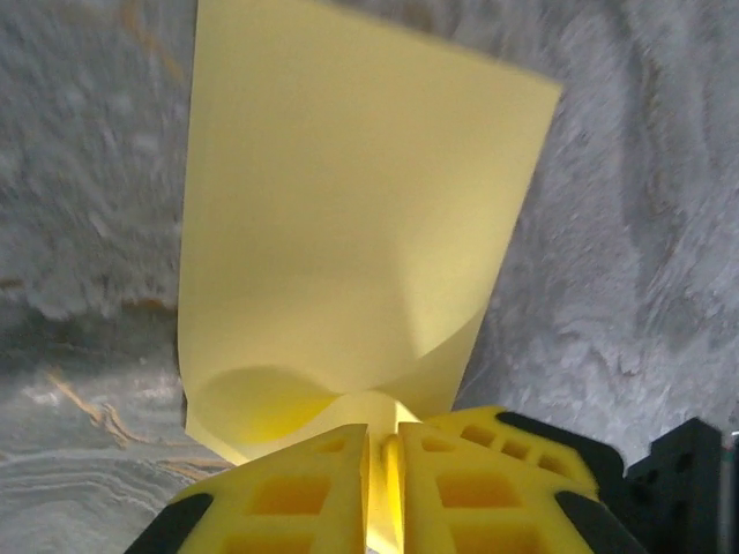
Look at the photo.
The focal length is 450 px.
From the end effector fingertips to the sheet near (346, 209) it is 5.7 cm.
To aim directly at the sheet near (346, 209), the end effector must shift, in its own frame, up.
